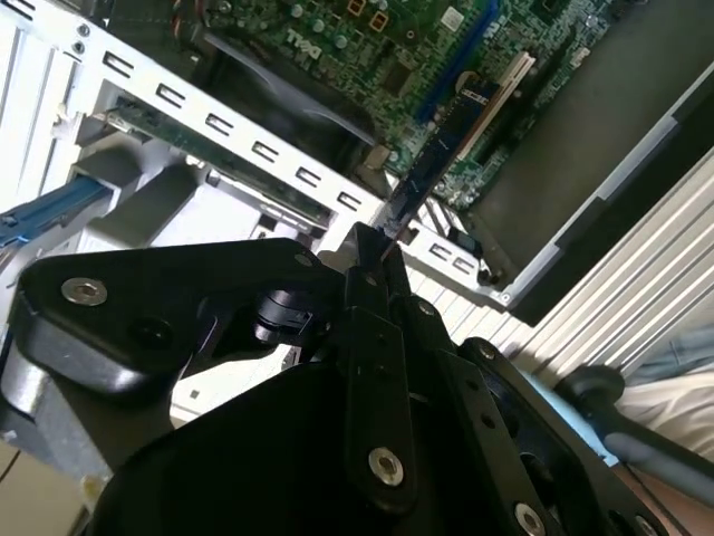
Query: Give the depth of point x=57, y=361 relative to the camera.
Result: 67 mm.
Query: Find the distance between point x=271, y=115 and the camera.
Result: 202 mm.
Query: Give me the range from the camera to point x=550, y=197.
Result: 291 mm.
Query: Say which is nearer to the lens: point x=512, y=149 or point x=685, y=292.
Result: Point x=512, y=149.
Query: Now find how far point x=271, y=115 is from point x=561, y=446.
Result: 174 mm.
